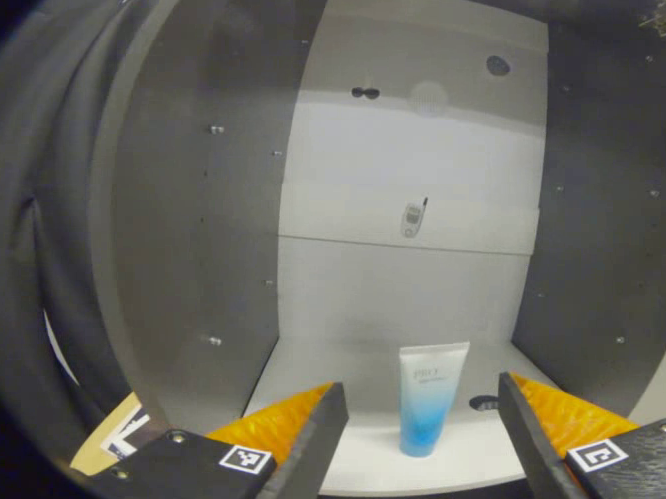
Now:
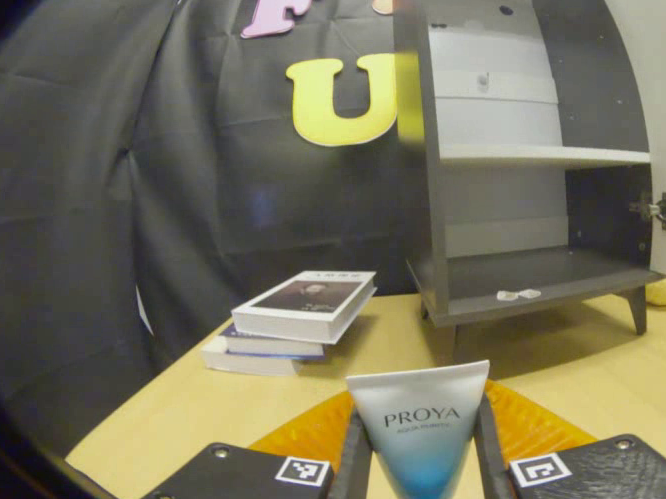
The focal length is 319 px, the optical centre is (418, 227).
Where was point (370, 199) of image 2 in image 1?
hidden
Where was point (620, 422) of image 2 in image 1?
hidden
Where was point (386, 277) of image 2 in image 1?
hidden
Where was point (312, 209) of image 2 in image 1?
hidden
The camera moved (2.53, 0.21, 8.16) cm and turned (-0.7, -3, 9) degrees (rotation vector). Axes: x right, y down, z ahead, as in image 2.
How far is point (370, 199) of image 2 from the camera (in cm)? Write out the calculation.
In image 1: hidden, so can't triangulate
Estimated depth ≈ 94.5 cm
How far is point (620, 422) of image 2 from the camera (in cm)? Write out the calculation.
In image 1: hidden, so can't triangulate
Estimated depth ≈ 31.9 cm
